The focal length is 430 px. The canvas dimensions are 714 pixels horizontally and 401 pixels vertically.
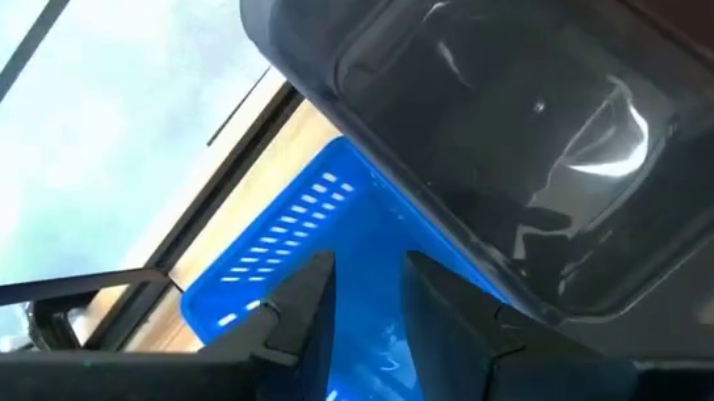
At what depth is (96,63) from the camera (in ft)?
4.007

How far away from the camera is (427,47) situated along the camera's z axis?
0.812ft

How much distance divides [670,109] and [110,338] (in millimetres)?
376

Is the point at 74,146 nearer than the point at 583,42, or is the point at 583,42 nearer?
the point at 583,42

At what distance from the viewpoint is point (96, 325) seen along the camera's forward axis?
0.303m

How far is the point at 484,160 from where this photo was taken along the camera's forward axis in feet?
0.773

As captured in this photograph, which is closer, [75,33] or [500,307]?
[500,307]

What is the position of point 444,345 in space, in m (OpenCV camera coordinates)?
(0.016, 0.026, 0.077)

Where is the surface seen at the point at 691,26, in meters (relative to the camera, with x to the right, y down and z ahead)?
(0.166, -0.086, 0.217)

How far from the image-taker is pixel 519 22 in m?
0.239

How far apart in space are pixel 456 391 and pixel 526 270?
6.62 inches

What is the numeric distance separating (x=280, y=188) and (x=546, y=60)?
6.78 inches

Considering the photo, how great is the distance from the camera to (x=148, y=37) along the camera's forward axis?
1.185 metres

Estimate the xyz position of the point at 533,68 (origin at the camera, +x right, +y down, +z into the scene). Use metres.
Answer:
(0.097, -0.073, 0.237)

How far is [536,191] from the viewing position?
0.748 feet

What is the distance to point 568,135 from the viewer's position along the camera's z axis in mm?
228

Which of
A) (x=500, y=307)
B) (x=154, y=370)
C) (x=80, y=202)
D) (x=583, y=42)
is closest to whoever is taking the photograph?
(x=154, y=370)

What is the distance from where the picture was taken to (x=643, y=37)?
0.226 metres

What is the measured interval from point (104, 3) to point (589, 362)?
154.1cm

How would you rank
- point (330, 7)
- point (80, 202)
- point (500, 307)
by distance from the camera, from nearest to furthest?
1. point (500, 307)
2. point (330, 7)
3. point (80, 202)

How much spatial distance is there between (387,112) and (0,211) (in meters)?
1.558

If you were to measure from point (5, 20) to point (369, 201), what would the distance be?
1.659 meters
